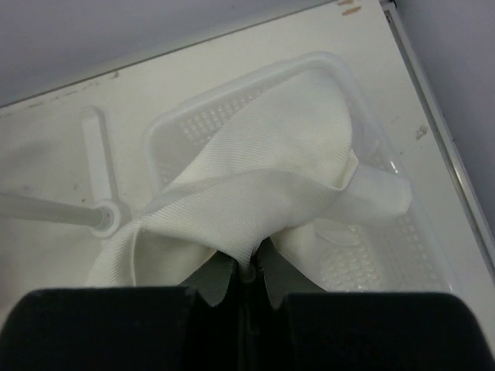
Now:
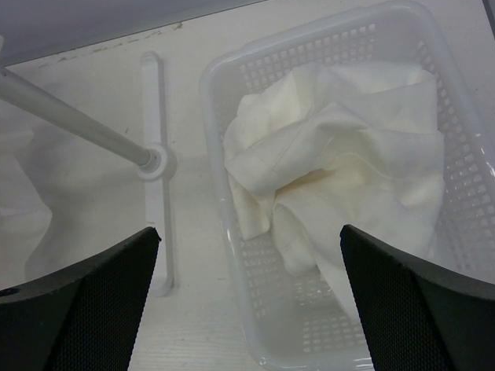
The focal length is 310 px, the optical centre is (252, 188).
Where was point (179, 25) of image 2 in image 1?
[116, 74]
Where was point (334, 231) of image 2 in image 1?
hidden
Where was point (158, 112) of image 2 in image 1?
[105, 166]
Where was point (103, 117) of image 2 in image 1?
[48, 176]
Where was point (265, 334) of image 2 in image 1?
out of view
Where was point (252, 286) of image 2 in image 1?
hidden
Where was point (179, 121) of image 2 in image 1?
[128, 172]
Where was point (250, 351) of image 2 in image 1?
out of view
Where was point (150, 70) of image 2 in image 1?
[91, 124]
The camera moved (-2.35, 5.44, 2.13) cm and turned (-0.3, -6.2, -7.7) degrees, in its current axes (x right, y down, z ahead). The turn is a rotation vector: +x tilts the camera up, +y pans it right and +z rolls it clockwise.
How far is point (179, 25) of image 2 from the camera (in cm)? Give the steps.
In image 1: (116, 74)
Lens distortion: small
Without the rotation = (116, 74) rotated by (0.3, 6.2, 7.7) degrees = (170, 62)
Shift in y = 62 - 25 = 37 px
Pixels from centre = 62 - 188 = -126 px
Depth = (focal length * move down - pixels from centre * move ahead) / shift = (310 * 5.44 - (-126) * 2.13) / 37 = (1686.4 - (-268.38)) / 37 = 1954.78 / 37 = 52.8 cm
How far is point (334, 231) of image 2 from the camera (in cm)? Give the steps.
In image 1: hidden, so can't triangulate
Estimated depth ≈ 27.1 cm
